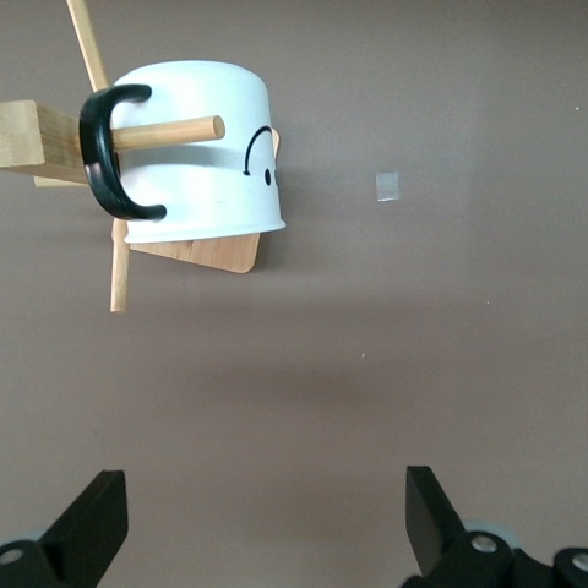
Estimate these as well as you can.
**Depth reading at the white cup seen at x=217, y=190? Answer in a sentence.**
Along the camera's viewing axis, the white cup is 0.242 m out.

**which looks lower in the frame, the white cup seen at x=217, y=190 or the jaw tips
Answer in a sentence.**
In the frame, the jaw tips appear lower than the white cup seen at x=217, y=190.

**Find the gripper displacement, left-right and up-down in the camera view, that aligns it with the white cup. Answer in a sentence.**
Before approaching the white cup, the arm must first move 0.032 m to the left and 0.111 m up.

